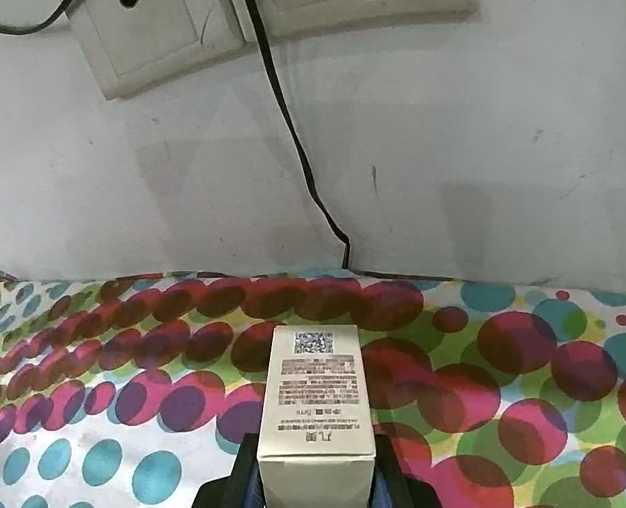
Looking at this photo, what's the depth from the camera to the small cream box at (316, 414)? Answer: It's about 10 cm away.
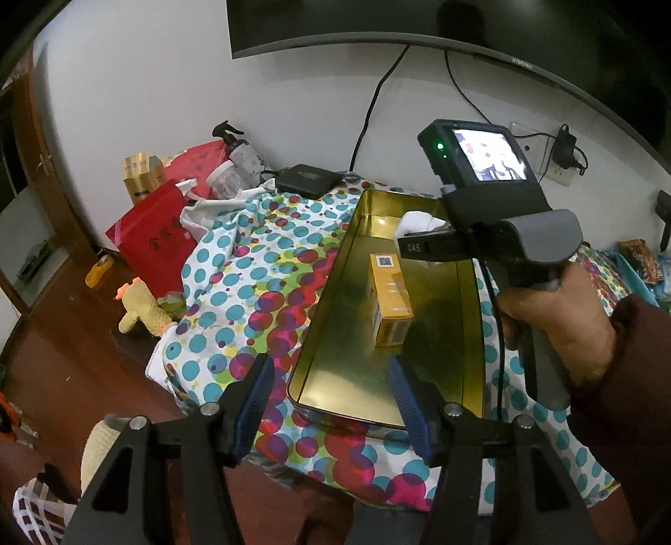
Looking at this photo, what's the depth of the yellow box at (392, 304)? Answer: It's about 22 cm away.
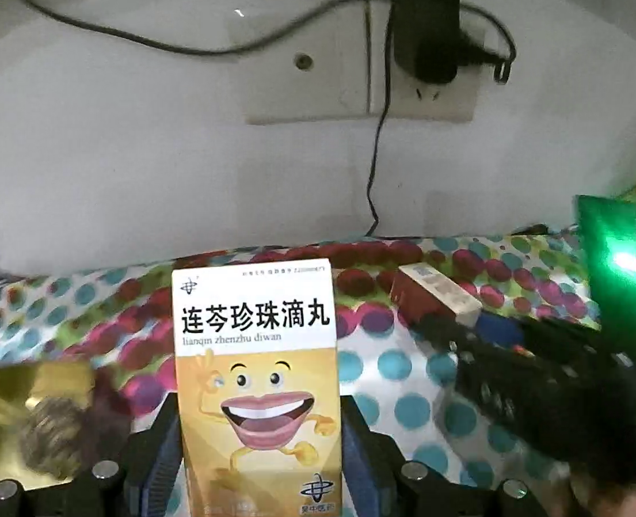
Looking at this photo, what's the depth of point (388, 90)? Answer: It's about 22 cm away.
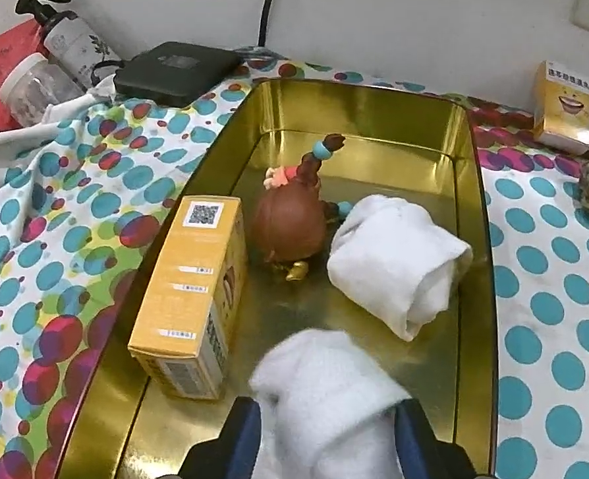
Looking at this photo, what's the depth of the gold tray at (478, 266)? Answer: It's about 18 cm away.
